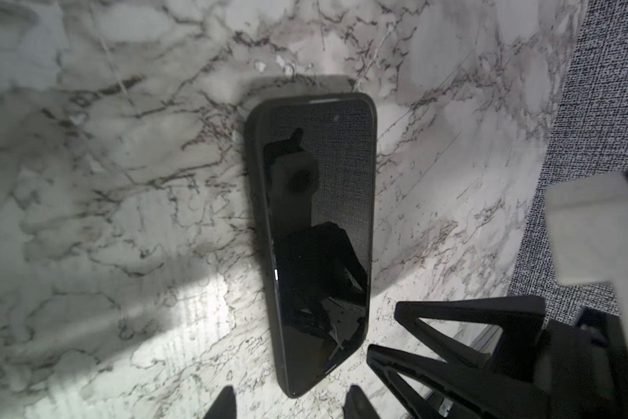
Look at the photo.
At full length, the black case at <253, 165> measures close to 15 cm.
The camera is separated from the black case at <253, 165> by 11 cm.
